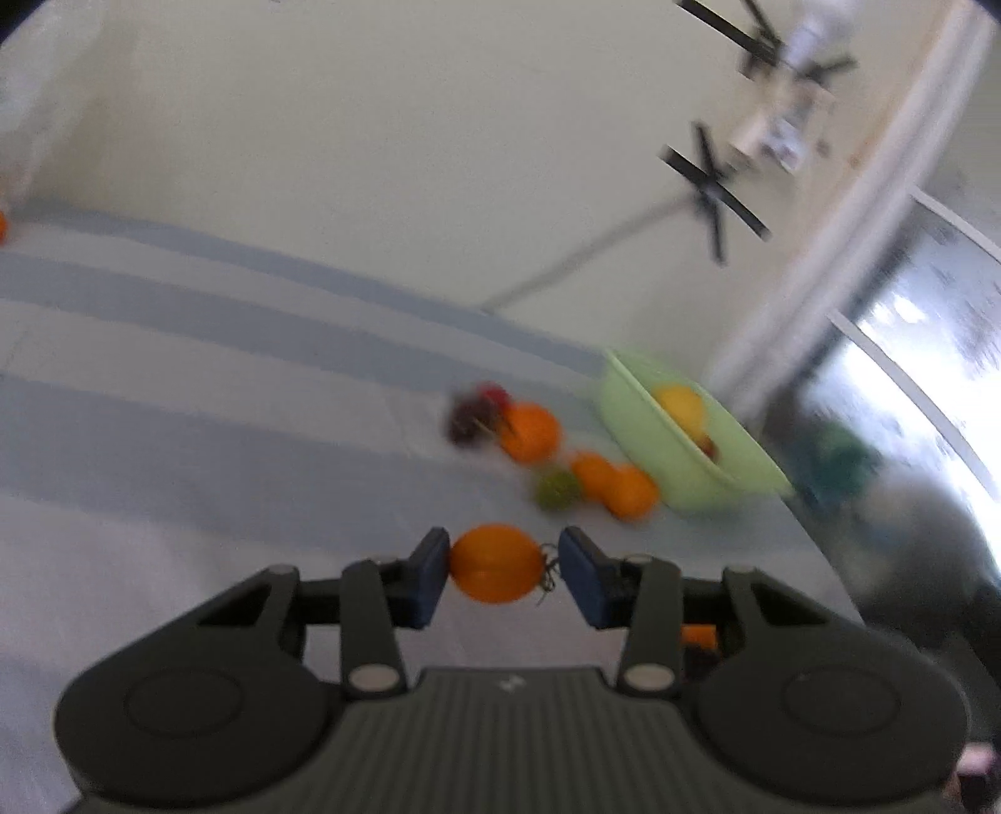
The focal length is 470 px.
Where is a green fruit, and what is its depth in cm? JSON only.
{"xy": [557, 487], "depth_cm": 24.5}
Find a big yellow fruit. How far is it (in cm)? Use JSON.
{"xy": [679, 399], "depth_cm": 37.7}
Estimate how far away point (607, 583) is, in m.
0.099
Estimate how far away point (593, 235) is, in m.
0.468
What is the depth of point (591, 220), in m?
0.452
